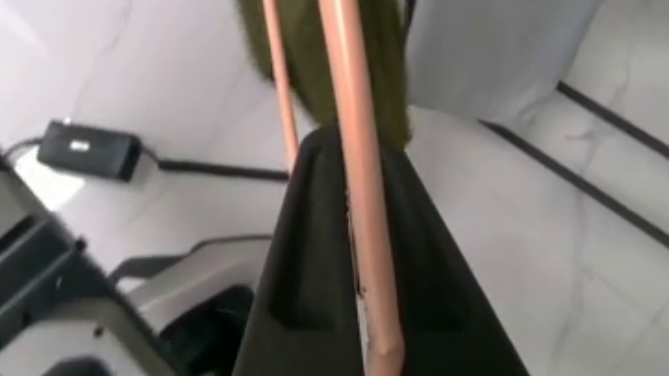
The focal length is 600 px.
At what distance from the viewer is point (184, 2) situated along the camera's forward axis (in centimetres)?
136.1

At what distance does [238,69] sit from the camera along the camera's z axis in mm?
1286

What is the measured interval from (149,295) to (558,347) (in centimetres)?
68.0

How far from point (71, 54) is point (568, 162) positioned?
3.591ft

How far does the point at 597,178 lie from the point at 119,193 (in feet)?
3.05

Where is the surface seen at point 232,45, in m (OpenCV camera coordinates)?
(-0.228, -0.318, 1.304)

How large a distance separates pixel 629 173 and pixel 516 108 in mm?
340

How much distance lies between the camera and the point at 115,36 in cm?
134.6

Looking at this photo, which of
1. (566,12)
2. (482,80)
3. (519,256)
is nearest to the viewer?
(566,12)

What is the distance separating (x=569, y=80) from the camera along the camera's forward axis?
46.89 inches

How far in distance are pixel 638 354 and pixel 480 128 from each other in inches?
18.62

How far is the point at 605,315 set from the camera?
1.05 meters

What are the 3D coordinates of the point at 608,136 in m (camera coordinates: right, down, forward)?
(0.510, -0.099, 1.145)

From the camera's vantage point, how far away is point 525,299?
1.07m

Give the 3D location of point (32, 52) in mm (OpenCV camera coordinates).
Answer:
(-713, -320, 1349)

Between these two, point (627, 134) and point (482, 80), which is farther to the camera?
point (627, 134)

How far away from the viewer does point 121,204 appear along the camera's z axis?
1.21 m

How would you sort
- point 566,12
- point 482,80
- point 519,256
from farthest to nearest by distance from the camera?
point 519,256 → point 482,80 → point 566,12

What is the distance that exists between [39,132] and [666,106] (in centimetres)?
128.0

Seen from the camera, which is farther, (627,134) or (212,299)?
(627,134)

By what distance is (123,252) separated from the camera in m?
1.17

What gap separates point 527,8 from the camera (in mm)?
741
